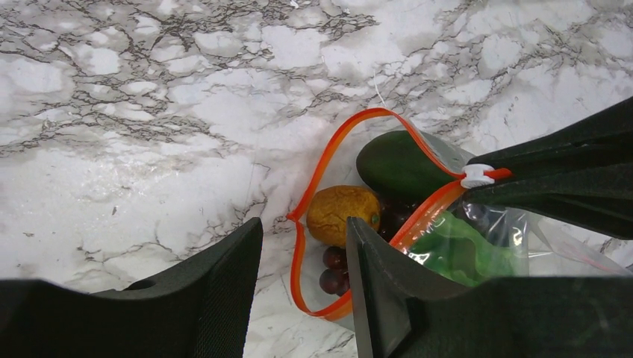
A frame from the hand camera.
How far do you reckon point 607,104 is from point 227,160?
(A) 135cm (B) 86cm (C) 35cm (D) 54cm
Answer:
D
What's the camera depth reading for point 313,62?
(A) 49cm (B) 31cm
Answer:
B
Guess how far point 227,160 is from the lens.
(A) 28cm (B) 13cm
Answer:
A
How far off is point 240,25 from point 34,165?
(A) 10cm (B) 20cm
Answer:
B
